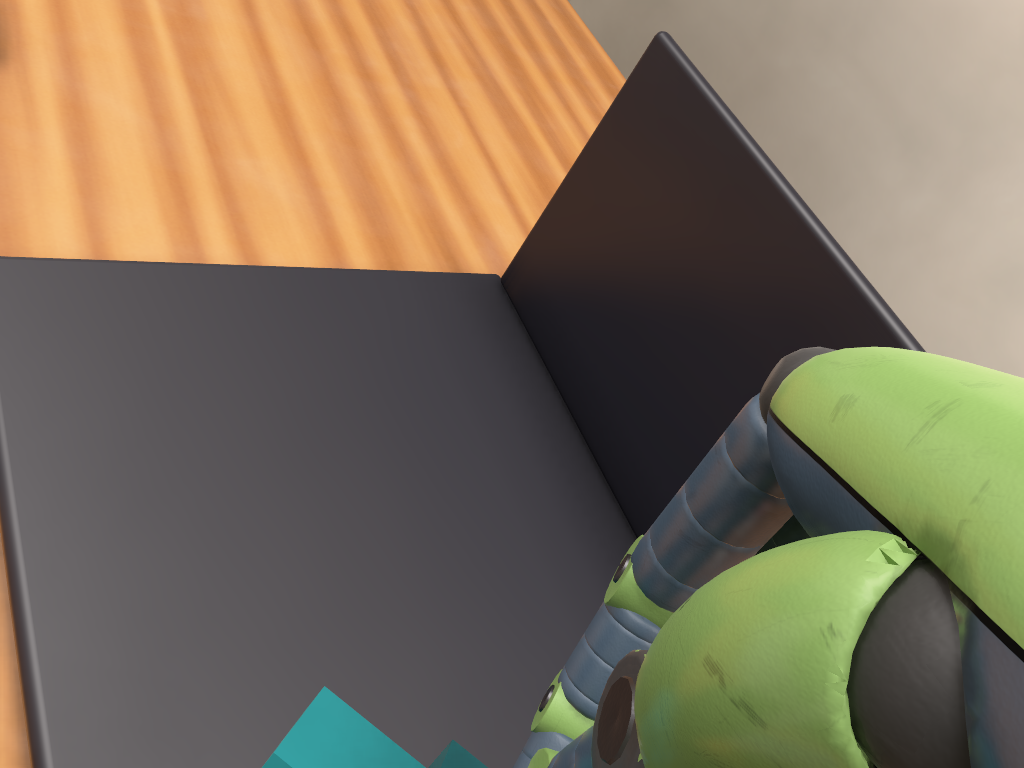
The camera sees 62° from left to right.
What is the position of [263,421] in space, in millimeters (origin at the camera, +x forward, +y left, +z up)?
(427, 125, -19)

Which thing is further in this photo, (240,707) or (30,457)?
(30,457)

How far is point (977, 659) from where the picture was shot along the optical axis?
0.215 feet

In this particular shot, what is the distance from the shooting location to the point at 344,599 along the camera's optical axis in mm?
386

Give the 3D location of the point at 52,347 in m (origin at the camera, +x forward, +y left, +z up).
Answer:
(0.398, 0.216, 0.017)

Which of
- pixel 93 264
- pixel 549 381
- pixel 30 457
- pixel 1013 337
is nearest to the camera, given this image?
pixel 30 457

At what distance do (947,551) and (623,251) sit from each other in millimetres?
426

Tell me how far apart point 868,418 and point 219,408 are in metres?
0.374

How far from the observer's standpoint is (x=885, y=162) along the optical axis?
1430 mm

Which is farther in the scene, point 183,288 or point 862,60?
point 862,60

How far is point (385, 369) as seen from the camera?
488mm

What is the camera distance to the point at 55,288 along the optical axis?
0.419 meters

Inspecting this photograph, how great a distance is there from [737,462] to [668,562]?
0.027 meters

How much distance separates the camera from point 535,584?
1.447ft

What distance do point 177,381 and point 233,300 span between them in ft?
0.223

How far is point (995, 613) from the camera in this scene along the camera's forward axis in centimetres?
6.5

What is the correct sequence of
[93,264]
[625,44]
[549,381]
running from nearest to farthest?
[93,264] → [549,381] → [625,44]

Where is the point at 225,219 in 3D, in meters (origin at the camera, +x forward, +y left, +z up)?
(0.527, 0.178, 0.102)

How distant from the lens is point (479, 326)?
55.1 cm

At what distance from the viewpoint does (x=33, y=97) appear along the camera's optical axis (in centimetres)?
51.6

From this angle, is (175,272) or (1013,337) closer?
(175,272)

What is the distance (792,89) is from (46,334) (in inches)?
58.07

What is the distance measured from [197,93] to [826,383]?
58.6 cm
